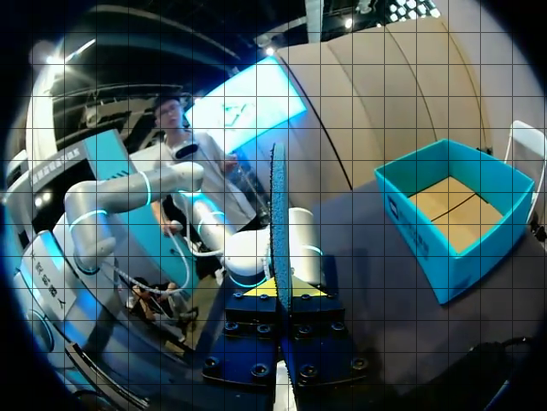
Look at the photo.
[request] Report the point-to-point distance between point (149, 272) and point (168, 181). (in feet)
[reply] 6.7 feet
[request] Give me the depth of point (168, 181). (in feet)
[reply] 1.5 feet
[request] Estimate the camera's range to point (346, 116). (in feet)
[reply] 5.2 feet
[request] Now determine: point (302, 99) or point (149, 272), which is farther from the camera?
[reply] point (149, 272)
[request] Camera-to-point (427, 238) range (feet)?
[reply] 0.7 feet
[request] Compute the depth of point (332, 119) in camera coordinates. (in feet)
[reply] 5.1 feet
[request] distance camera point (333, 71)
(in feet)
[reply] 4.7 feet
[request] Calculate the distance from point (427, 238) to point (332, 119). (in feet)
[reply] 5.4 feet
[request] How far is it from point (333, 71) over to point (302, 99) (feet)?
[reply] 1.9 feet
